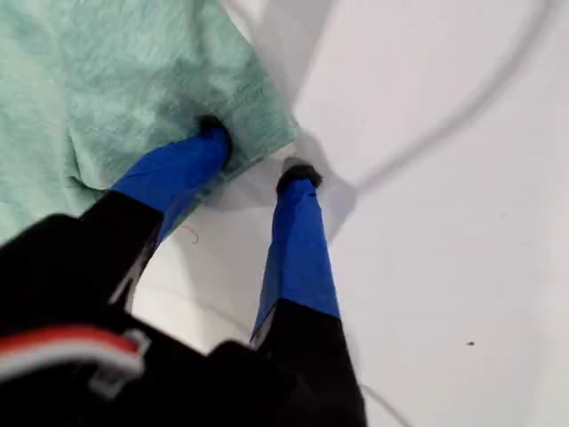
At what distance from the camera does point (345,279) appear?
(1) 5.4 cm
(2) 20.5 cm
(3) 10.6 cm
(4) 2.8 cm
(2)
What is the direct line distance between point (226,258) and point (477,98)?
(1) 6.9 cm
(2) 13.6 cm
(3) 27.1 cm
(2)
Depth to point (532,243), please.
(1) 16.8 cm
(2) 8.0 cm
(1)
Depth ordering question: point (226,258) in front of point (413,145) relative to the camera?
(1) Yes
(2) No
(2)
